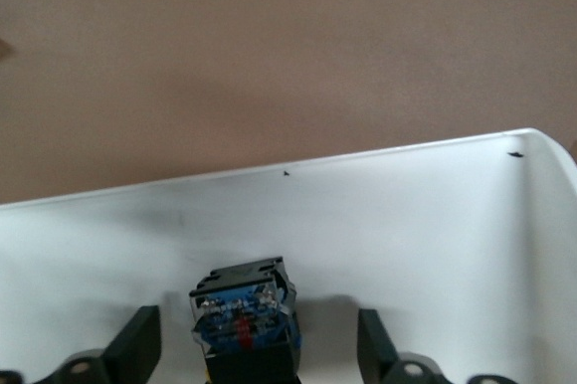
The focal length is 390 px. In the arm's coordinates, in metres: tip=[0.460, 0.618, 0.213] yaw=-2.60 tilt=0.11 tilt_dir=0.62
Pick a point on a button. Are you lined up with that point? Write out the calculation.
Button: pixel (245, 322)
Spot straight below the gripper: (261, 319)
Error right in the image ≈ -0.002 m
Error up in the image ≈ 0.008 m
Image right, in the arm's axes = (cos(yaw), sin(yaw)) = (cos(-2.60), sin(-2.60)) = (-0.857, -0.516)
Image up, in the arm's axes = (-sin(yaw), cos(yaw)) = (0.516, -0.857)
Move = error right × image right + error up × image up = -0.002 × (-0.857, -0.516) + 0.008 × (0.516, -0.857) = (0.006, -0.006) m
New position = tip + move = (0.460, 0.618) + (0.006, -0.006) = (0.466, 0.612) m
Distance to move = √(0.006² + (-0.006)²) = 0.008 m
Lined up (within 0.02 m)? 0.008 < 0.02, so yes
